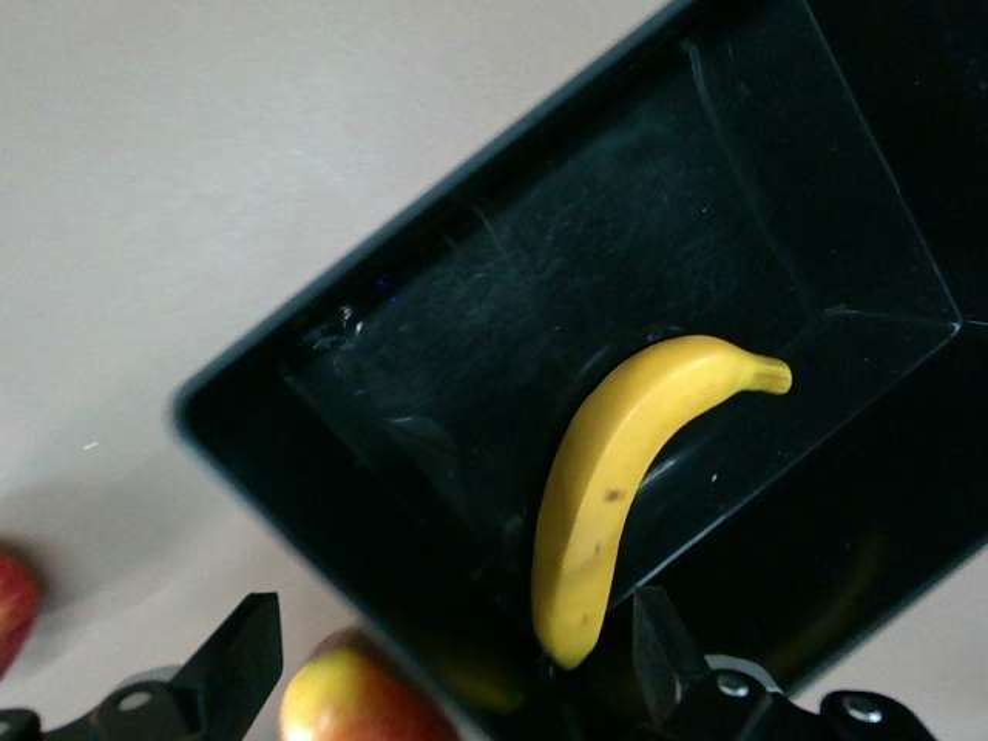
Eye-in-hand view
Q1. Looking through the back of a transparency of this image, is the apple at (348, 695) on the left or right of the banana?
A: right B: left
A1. A: right

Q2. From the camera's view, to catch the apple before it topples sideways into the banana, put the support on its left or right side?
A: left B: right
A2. B: right

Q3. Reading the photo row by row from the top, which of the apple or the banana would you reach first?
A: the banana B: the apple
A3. A: the banana

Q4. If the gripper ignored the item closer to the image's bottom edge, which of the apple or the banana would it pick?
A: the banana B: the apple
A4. A: the banana

